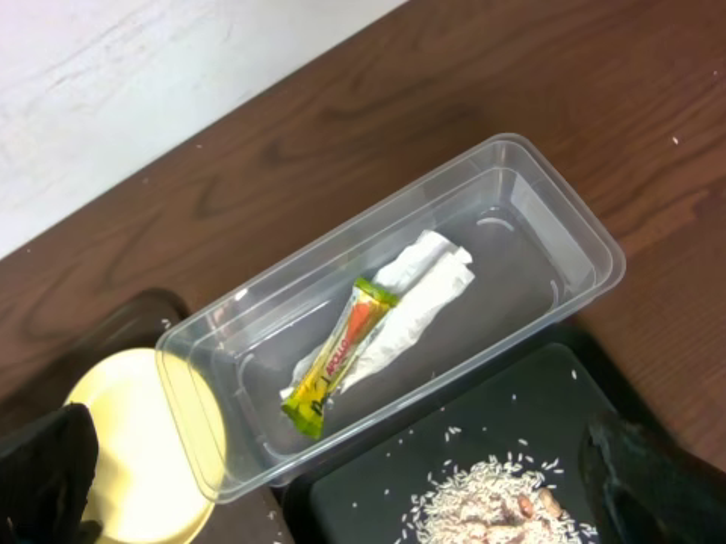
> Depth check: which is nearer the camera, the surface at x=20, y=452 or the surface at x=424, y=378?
The surface at x=20, y=452
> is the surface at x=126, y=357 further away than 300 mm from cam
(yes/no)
Yes
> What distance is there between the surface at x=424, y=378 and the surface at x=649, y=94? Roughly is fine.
326 mm
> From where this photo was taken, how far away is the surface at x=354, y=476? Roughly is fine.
408 mm
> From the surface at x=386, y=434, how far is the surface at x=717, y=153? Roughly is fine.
363 mm
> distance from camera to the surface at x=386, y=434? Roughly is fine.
412 mm
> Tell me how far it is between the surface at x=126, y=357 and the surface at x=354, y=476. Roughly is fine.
247 mm
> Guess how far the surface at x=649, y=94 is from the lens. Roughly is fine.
454 mm
